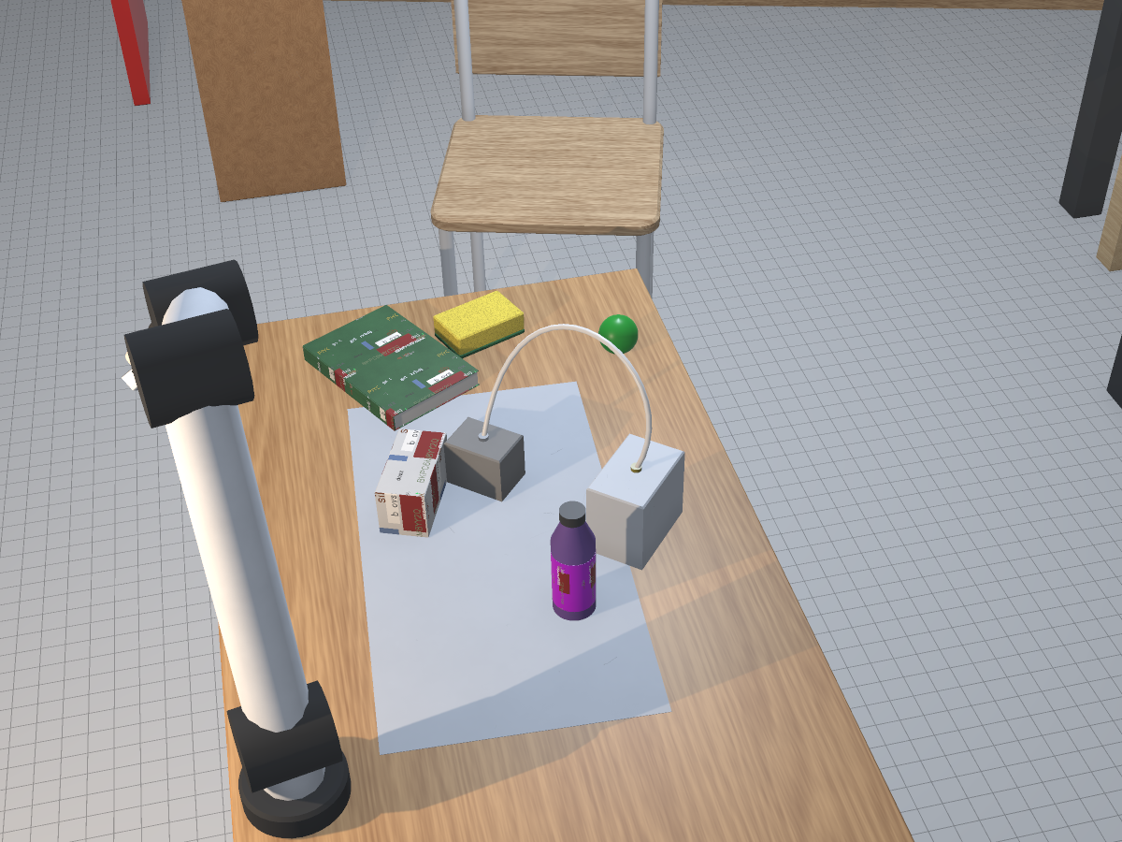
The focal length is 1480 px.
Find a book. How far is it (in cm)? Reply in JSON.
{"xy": [391, 367], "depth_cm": 206.4}
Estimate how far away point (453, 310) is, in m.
2.149
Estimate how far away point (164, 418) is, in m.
1.298
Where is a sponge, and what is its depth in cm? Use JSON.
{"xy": [479, 324], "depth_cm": 212.1}
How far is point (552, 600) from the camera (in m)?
1.751
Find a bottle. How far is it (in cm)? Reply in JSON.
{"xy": [573, 564], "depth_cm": 166.6}
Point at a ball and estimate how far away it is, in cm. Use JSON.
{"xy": [619, 332], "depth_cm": 208.0}
